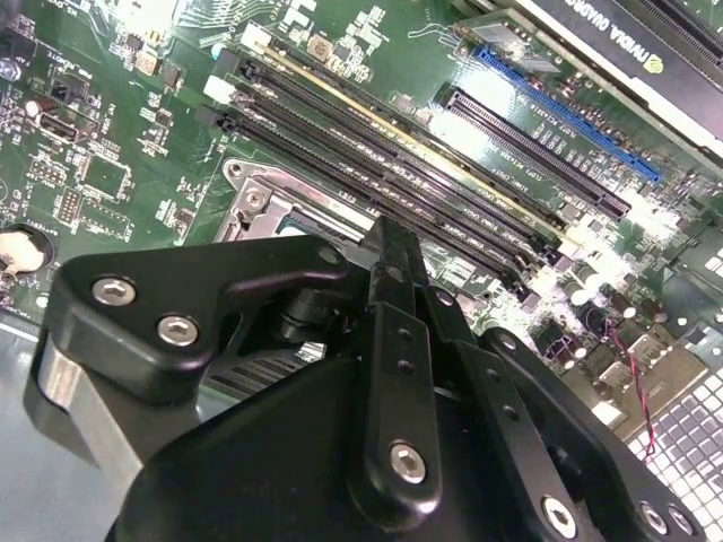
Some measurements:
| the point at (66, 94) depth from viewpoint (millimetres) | 164 |
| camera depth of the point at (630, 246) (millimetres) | 203 |
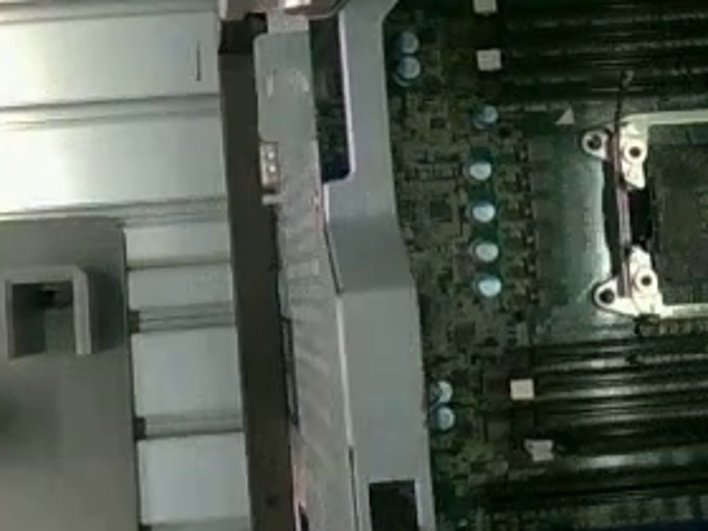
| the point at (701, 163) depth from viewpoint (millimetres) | 379 |
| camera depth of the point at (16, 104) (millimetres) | 362 |
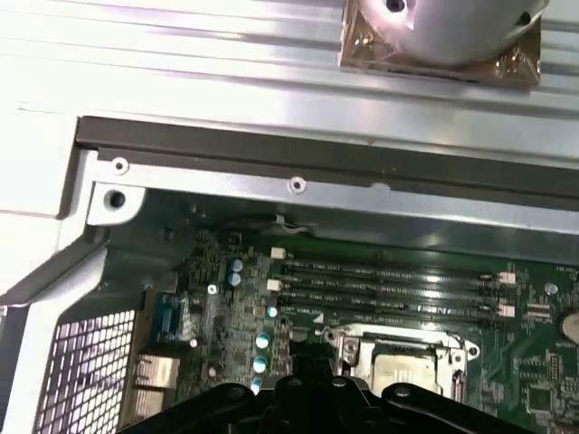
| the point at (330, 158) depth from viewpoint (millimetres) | 100 |
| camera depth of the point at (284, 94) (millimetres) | 281 |
